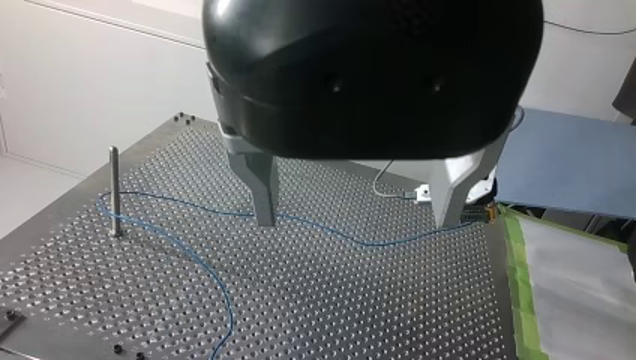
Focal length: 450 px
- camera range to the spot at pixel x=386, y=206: 98 cm
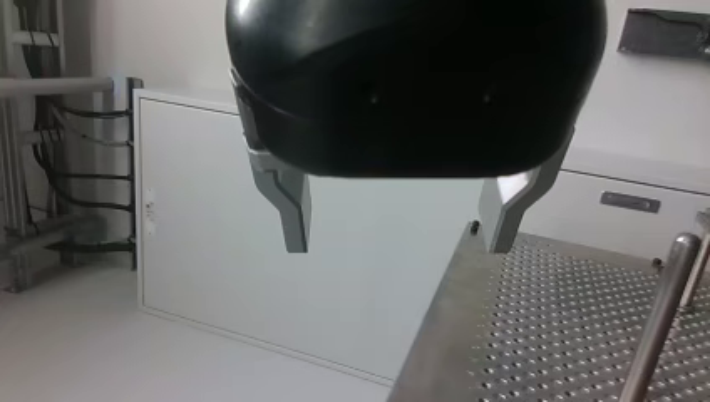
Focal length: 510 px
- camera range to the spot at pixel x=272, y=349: 150 cm
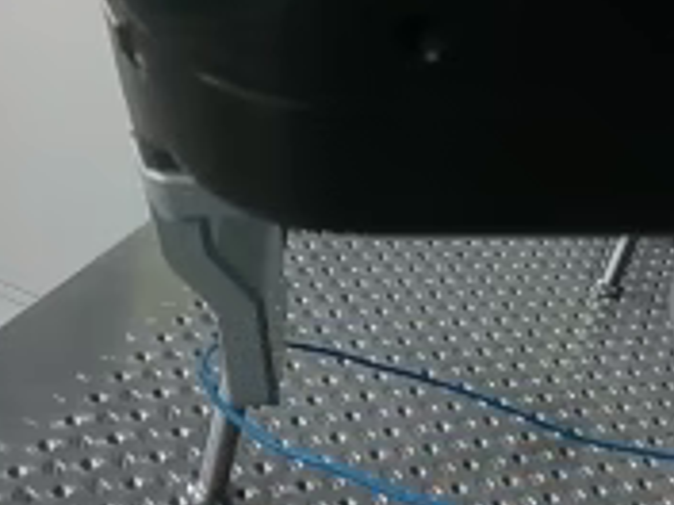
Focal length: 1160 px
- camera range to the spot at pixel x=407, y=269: 68 cm
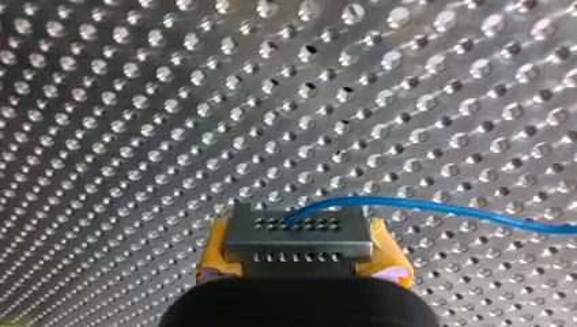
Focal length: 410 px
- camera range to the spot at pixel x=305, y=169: 25 cm
